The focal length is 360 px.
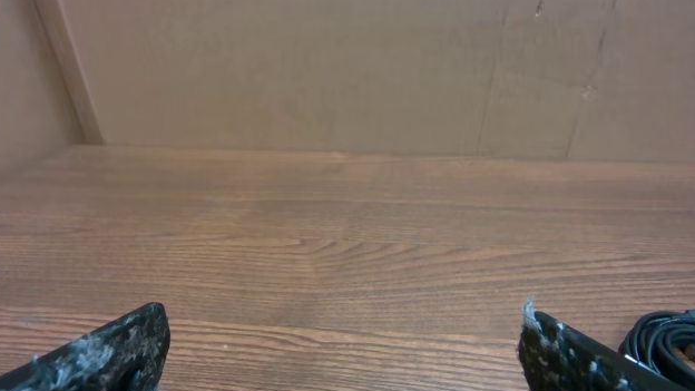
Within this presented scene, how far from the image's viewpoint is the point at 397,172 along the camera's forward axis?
1.841ft

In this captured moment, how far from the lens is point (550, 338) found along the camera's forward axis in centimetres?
8.2

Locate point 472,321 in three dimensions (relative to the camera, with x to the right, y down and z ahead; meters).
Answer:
(0.107, 0.108, 0.307)

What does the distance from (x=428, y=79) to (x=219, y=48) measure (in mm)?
330

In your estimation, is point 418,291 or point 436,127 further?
point 436,127

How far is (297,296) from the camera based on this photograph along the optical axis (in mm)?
333

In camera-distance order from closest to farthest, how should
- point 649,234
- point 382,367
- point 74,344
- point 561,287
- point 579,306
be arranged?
point 74,344 < point 382,367 < point 579,306 < point 561,287 < point 649,234

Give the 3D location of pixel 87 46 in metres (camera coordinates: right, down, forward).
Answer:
(-0.424, -0.243, 0.588)

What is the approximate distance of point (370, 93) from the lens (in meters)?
0.580

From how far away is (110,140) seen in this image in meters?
0.667

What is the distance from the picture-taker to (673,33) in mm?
504

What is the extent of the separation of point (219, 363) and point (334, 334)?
0.091 metres

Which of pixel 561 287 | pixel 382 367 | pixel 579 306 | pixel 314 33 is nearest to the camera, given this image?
pixel 382 367

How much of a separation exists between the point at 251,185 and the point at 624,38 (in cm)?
57.6

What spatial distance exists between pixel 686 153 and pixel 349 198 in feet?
1.860

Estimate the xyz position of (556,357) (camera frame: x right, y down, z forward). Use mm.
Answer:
(46, 36, 79)

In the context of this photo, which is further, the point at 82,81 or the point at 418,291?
the point at 82,81

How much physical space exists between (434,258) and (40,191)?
55.9cm

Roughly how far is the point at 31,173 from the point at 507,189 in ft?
2.402

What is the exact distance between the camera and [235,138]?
0.640 meters

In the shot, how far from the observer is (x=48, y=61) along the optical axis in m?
0.618

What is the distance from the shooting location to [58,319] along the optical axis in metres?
0.313

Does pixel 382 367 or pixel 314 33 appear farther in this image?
pixel 314 33
